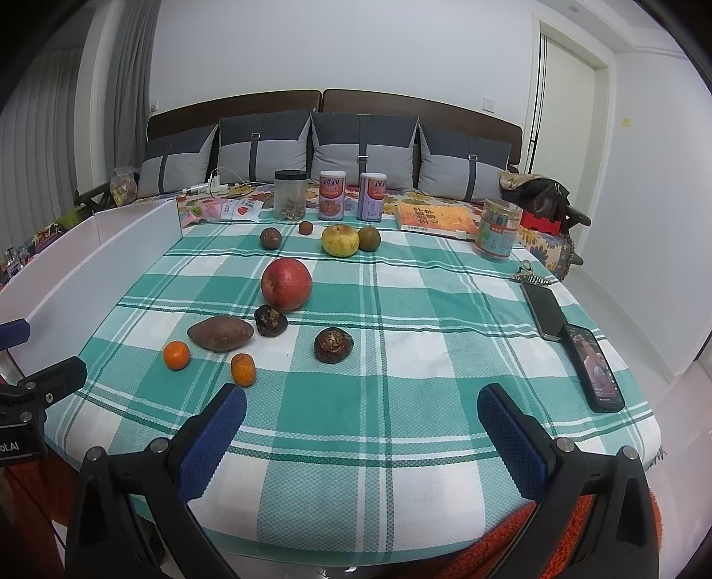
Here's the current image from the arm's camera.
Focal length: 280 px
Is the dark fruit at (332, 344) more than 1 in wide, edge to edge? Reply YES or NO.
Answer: YES.
